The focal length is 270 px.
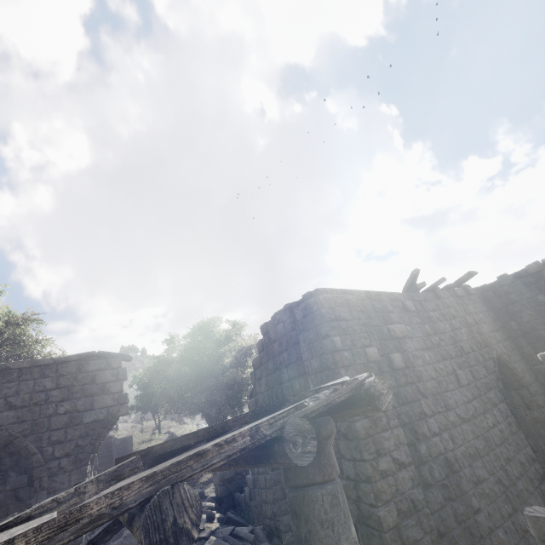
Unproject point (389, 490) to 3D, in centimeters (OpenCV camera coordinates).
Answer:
(229, 427, 532)

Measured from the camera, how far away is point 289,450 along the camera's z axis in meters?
1.89

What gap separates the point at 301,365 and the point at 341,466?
2630 mm

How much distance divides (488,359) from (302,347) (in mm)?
7503

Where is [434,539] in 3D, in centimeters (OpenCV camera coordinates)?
(313, 516, 527)

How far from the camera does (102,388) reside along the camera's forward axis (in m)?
9.77

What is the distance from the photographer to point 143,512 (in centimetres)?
136

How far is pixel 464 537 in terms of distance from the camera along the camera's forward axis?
5922mm

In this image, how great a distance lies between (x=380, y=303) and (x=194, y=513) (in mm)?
8127

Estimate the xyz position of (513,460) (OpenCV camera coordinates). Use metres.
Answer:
(6.92, 5.38, 7.81)

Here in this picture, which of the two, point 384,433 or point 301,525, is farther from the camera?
point 384,433

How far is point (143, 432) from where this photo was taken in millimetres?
43219

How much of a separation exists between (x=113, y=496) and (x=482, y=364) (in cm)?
1171

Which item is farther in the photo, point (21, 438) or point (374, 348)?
point (21, 438)

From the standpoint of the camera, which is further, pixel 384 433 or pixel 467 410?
pixel 467 410

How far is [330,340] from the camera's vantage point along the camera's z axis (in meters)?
6.43

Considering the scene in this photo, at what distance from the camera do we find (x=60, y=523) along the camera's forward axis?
1245 mm

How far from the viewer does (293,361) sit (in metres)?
8.32

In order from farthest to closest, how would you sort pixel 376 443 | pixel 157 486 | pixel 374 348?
pixel 374 348
pixel 376 443
pixel 157 486

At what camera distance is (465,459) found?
6965 millimetres

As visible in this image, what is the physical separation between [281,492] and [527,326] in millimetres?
11588

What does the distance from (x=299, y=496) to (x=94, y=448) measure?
9767 mm

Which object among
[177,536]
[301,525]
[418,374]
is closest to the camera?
[177,536]
